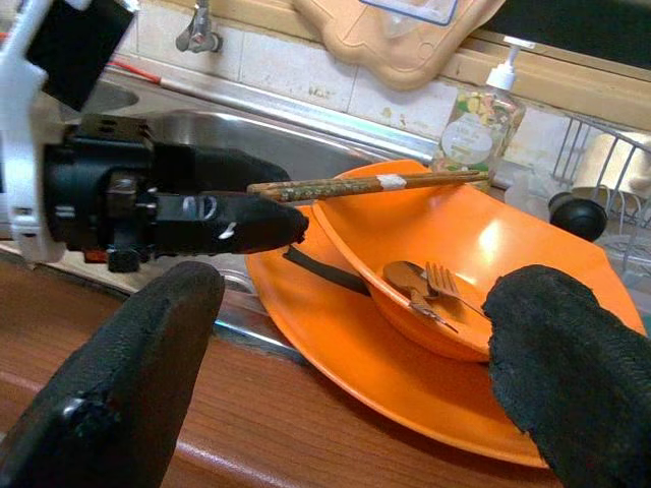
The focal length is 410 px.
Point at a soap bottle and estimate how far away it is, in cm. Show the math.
Position in the image: (486, 116)
Edge pixels: (458, 95), (520, 121)
Size in pixels = √((520 - 458)² + (121 - 95)²) = 67 px
Real size ≈ 7.6 cm
Depth = focal length · real size / size in pixels = 410 · 7.6 / 67 = 46.5 cm
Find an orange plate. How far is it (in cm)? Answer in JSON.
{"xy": [439, 397], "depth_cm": 20.1}
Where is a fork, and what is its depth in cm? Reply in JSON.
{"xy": [439, 277], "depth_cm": 29.2}
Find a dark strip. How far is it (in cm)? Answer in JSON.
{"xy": [331, 273], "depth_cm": 27.1}
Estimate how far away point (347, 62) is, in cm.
59.8
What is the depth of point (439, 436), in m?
0.17
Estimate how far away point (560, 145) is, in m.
0.57
